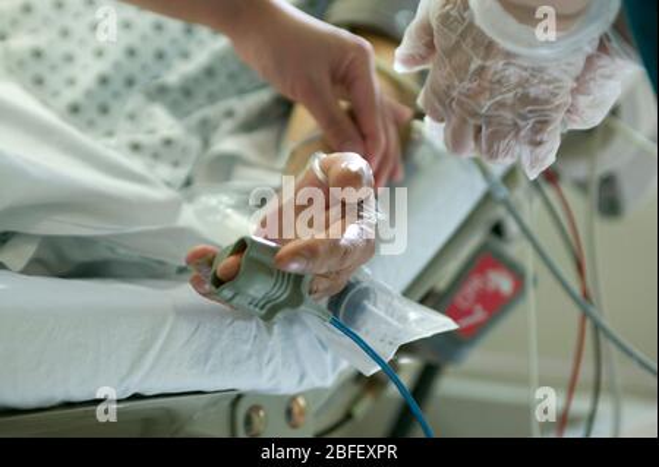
<question>How much distance separates the camera from the oximeter cable? Reply in plain English.</question>
<answer>From the lens, the oximeter cable is about 89.0 centimetres away.</answer>
